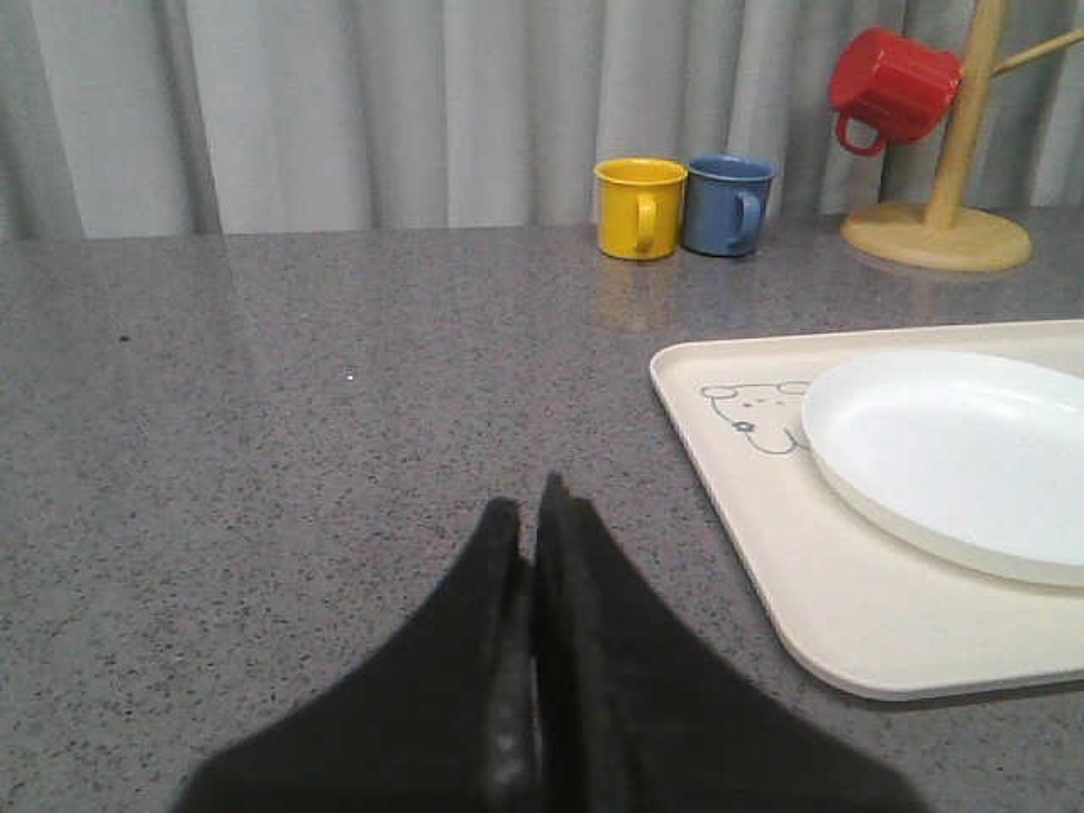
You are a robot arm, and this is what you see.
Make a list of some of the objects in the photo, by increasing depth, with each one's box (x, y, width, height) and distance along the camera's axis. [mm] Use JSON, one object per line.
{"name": "beige tray", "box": [650, 320, 434, 380], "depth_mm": 337}
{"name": "white oval plate", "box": [803, 351, 281, 235], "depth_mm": 436}
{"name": "red mug", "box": [828, 27, 132, 129], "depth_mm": 636}
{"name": "yellow mug", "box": [595, 158, 93, 101], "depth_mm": 663}
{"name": "blue mug", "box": [681, 154, 95, 102], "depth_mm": 674}
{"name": "wooden mug holder", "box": [840, 0, 244, 271], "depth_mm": 715}

